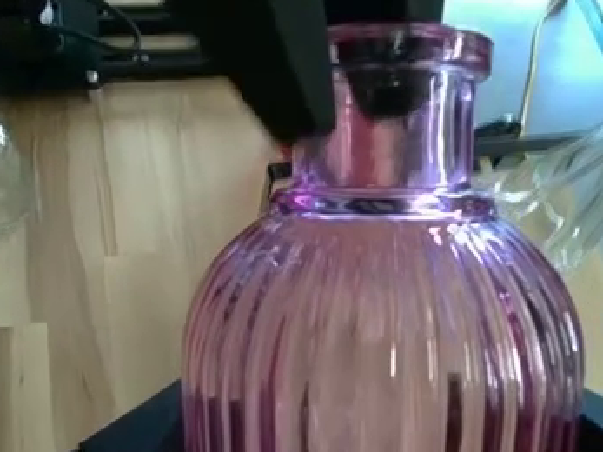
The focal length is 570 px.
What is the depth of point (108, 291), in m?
0.432
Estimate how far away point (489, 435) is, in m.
0.066
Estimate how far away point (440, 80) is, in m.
0.073
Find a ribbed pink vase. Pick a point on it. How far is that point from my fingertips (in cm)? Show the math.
Where the fingertips would meet: at (363, 398), depth ≈ 10.9 cm
Ribbed pink vase: at (384, 346), depth ≈ 6.5 cm
Ahead = object depth - fingertip depth = 6.5 - 10.9 = -4.4 cm
Right of the fingertips ≈ -0.2 cm
Down from the fingertips ≈ -1.3 cm
Distance = √(ahead² + right² + down²) = √((-4.4)² + (-0.2)² + (-1.3)²) = 4.6 cm
